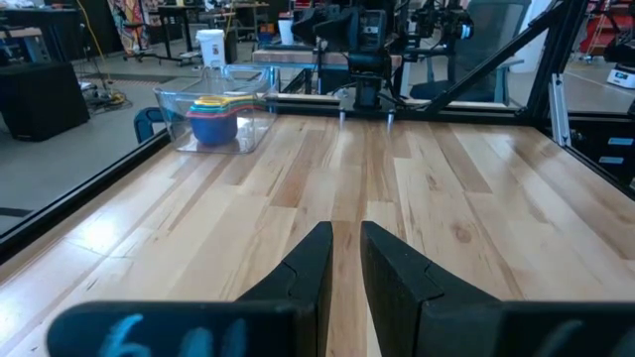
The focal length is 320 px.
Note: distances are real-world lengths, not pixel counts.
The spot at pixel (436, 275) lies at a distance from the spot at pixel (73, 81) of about 151.3 inches.
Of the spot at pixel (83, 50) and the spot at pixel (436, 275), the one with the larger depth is the spot at pixel (83, 50).
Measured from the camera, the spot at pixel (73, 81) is 117.0 inches away.
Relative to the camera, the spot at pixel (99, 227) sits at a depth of 14.8 inches.
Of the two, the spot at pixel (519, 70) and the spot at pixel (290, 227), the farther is the spot at pixel (519, 70).
